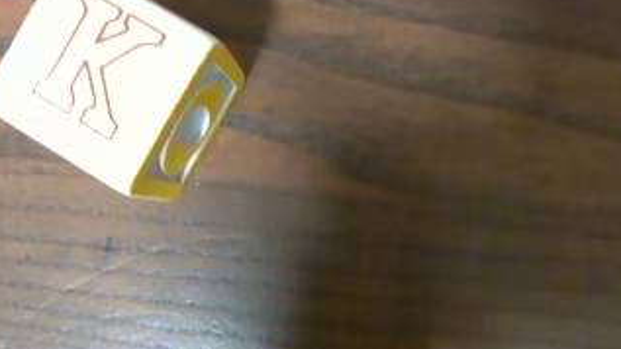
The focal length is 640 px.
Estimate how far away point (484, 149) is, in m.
0.126
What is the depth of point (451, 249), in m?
0.126
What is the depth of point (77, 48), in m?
0.104
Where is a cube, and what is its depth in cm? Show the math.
Pixel: (118, 83)
Edges: (70, 161), (160, 7)
Span in the image = √((160 - 70)² + (161 - 7)²) = 178 px
Physical span ≈ 2.9 cm
Distance from the camera = focal length · physical span / span in the image = 640 · 2.9 / 178 = 10.4 cm
